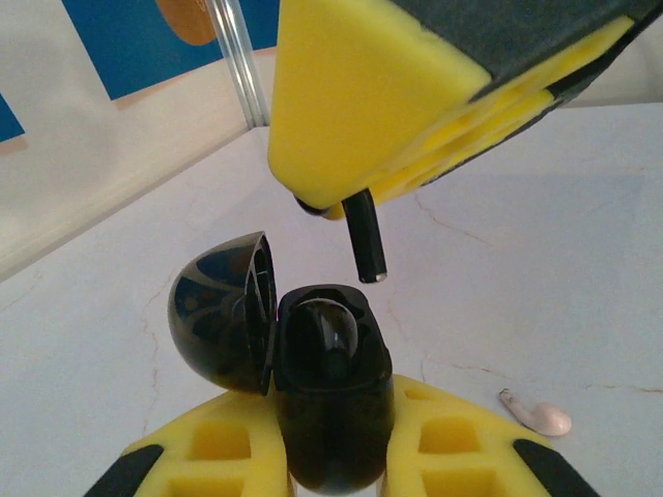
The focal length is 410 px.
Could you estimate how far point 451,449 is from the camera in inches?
2.73

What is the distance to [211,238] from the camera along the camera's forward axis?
430 millimetres

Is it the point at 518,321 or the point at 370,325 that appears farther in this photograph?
the point at 518,321

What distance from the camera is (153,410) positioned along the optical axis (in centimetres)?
25.1

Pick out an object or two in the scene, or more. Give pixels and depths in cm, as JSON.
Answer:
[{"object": "open black case", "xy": [329, 357], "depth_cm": 6.3}, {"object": "pink bud", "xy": [540, 417], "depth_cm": 18.9}, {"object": "black bud", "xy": [364, 240], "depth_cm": 8.4}]

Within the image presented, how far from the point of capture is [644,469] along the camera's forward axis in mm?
168

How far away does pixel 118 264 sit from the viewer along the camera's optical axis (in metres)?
0.426

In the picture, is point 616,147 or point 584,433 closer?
point 584,433

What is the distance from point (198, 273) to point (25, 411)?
0.972 feet

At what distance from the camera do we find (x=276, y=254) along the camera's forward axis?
1.235 ft

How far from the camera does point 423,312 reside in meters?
0.272

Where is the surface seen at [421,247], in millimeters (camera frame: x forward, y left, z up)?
(335, -73, -2)

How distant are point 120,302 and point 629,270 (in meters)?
0.398

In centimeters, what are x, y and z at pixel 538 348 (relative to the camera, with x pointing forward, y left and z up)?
(22.8, -11.6, -5.8)

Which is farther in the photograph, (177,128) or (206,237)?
(177,128)

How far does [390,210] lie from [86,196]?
42.5 centimetres

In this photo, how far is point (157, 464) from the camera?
5.8 centimetres

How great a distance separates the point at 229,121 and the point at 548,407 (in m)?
0.726
